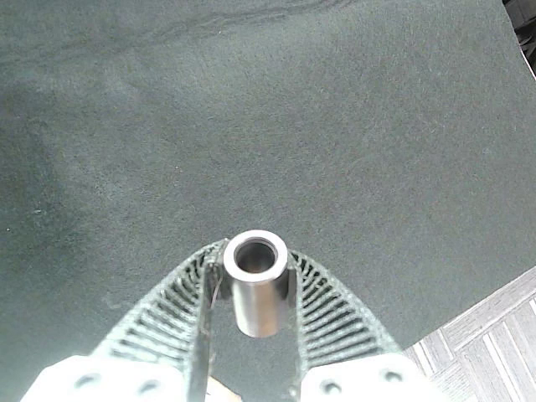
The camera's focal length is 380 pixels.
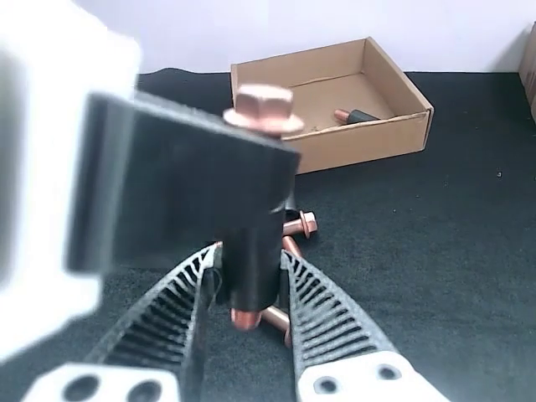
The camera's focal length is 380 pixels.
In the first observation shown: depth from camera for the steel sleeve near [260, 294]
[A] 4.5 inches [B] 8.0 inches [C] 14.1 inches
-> [A]
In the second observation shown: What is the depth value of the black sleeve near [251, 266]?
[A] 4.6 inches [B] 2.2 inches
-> [A]
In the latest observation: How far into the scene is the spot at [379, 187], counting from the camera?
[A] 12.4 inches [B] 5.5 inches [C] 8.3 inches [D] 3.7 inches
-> [A]
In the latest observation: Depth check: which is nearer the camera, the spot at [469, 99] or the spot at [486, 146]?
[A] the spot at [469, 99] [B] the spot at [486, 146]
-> [B]
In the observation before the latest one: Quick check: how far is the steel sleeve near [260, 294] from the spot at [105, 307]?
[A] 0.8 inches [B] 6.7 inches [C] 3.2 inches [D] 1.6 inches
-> [B]
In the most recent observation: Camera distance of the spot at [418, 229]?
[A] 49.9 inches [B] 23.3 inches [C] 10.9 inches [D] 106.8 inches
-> [C]
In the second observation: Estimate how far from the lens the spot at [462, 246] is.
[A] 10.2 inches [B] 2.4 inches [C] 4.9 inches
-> [A]
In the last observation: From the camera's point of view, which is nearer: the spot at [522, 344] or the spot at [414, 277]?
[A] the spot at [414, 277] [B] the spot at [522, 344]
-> [B]
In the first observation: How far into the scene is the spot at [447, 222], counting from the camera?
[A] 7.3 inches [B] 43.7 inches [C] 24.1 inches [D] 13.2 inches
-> [D]
